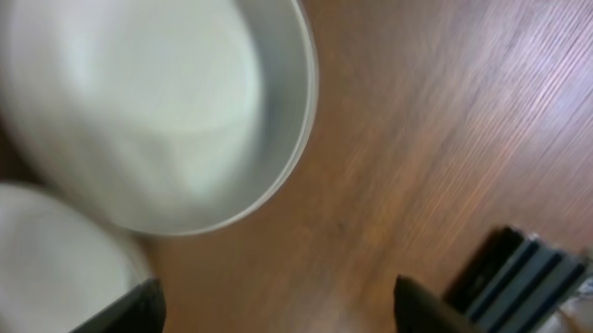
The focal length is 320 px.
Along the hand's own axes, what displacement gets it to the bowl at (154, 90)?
91 mm to the left, 30 mm up, 178 mm forward.
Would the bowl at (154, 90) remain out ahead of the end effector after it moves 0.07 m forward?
Yep.
